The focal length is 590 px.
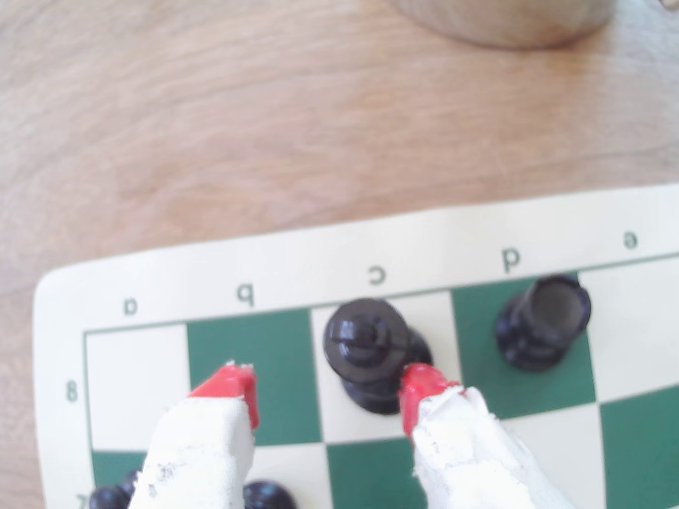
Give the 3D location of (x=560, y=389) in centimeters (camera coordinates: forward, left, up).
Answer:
(14.4, -5.9, -3.6)

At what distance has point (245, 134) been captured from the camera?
0.593 ft

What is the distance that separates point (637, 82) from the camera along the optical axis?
16.5cm

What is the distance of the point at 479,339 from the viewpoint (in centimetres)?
15.1

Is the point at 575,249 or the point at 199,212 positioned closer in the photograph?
the point at 575,249

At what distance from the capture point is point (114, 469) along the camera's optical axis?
0.156m

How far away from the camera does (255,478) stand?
0.493 ft

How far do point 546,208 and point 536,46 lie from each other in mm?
59

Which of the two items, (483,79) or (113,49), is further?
(113,49)

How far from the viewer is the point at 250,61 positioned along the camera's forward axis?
0.620 ft

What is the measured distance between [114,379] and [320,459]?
69 millimetres

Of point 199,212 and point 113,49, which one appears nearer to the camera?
point 199,212

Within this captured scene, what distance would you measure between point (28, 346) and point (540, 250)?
0.555ft

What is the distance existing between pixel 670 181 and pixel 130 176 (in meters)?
0.177

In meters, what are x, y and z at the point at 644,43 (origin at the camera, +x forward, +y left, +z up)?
(0.169, -0.109, 0.077)

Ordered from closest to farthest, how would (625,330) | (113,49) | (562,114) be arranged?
(625,330) → (562,114) → (113,49)

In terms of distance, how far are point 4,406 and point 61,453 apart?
0.032 metres

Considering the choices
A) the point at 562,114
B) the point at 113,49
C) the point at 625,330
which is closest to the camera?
the point at 625,330

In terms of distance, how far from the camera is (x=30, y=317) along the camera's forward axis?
176 mm

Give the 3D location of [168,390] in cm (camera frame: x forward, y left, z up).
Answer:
(16.1, 5.0, -4.0)

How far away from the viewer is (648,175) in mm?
156

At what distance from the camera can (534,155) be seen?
0.164m

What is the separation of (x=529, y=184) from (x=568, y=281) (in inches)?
1.96
